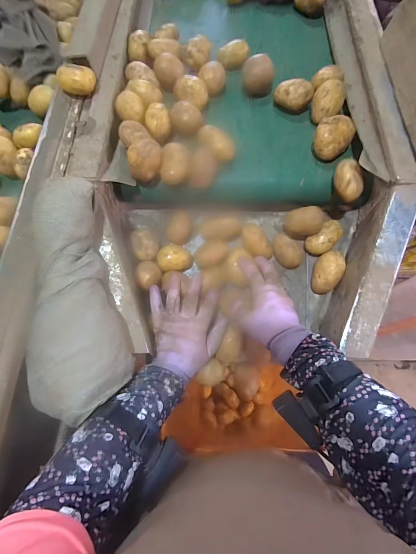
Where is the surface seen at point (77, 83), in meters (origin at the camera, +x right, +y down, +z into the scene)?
(-0.204, -0.303, 0.454)

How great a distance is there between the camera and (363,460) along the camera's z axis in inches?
11.43

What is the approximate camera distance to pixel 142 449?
0.327 meters

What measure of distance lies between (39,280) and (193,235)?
254mm

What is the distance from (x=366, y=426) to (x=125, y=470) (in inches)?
9.84

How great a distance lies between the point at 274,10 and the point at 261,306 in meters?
0.649

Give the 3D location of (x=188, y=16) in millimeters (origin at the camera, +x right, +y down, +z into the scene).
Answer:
(-47, -637, 710)

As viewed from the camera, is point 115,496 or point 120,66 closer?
point 115,496

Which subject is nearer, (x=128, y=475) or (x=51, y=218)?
(x=128, y=475)

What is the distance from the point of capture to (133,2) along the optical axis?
1.879 ft

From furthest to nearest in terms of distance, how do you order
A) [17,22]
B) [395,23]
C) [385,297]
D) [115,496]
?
[17,22] → [395,23] → [385,297] → [115,496]

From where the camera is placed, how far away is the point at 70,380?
319 millimetres

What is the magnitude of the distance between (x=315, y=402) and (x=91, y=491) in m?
0.249

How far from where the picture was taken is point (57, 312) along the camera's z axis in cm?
32.4

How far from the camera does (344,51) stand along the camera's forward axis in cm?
53.6

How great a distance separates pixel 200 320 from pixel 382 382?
1159 mm

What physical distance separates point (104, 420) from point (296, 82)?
56.8 cm

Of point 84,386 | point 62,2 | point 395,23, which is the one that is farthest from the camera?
point 62,2

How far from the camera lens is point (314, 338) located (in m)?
0.368

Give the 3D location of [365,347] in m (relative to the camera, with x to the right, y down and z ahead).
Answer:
(0.209, 0.094, 0.386)

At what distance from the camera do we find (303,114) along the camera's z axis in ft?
1.652

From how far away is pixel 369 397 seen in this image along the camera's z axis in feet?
1.007

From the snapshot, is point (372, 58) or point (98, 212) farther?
point (372, 58)
